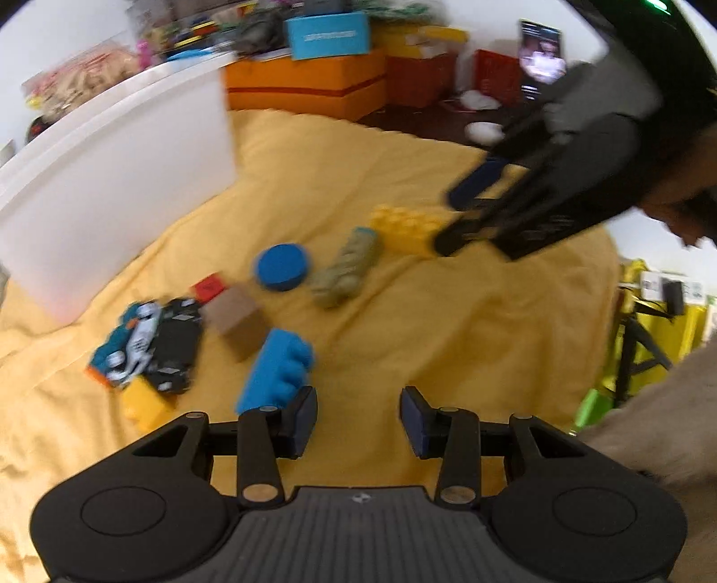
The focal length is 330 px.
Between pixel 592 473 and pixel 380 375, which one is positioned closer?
pixel 592 473

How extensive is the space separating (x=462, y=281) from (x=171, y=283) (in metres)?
0.203

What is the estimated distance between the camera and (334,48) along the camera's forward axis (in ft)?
1.054

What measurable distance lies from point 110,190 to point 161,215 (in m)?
0.057

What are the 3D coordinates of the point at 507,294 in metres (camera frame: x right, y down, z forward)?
(0.094, -0.011, 0.199)

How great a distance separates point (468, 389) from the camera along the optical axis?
6.44 inches

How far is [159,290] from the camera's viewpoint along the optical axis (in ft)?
0.697

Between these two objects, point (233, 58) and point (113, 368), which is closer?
point (113, 368)

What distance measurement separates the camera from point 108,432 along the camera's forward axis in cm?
14.6

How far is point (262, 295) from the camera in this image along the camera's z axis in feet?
0.690

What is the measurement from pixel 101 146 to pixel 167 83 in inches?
2.88

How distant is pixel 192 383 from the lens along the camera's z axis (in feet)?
0.572

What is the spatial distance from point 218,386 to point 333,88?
0.382 m

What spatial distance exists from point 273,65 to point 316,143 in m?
0.184

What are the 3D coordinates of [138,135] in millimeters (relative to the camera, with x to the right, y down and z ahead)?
(-181, -144, 200)

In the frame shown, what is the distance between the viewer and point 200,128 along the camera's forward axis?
0.241 metres

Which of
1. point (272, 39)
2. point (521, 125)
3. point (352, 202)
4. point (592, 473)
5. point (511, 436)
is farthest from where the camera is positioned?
point (272, 39)

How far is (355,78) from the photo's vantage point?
368mm

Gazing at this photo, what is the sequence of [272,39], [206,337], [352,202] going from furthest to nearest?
[272,39], [352,202], [206,337]

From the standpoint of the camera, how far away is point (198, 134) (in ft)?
0.798

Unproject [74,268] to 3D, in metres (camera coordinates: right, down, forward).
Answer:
(-0.232, -0.036, 0.195)

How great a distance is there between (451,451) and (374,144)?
314 millimetres

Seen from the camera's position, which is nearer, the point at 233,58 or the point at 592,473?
the point at 592,473
